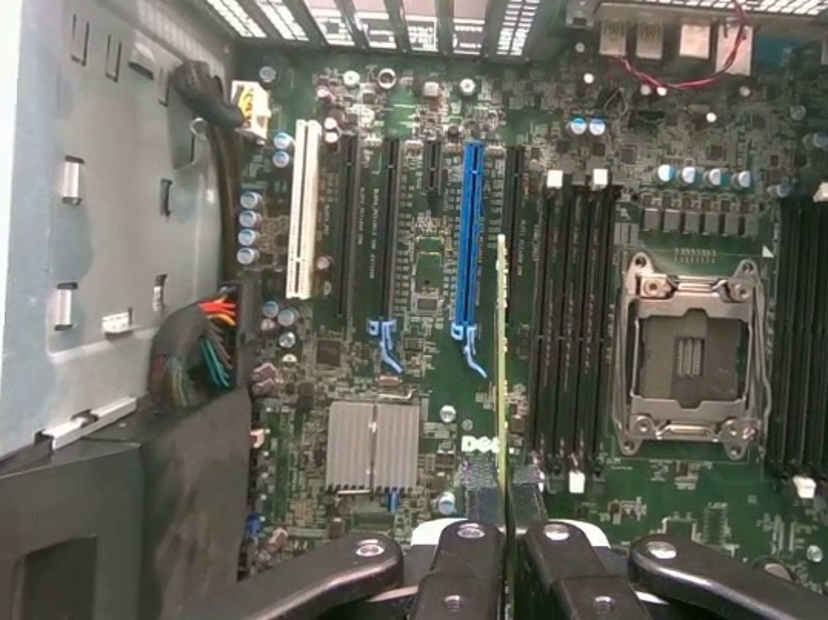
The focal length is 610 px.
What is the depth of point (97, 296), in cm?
19.9
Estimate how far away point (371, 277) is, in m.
0.305
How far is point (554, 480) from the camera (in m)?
0.294
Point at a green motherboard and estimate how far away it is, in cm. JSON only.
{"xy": [600, 173], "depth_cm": 29.1}
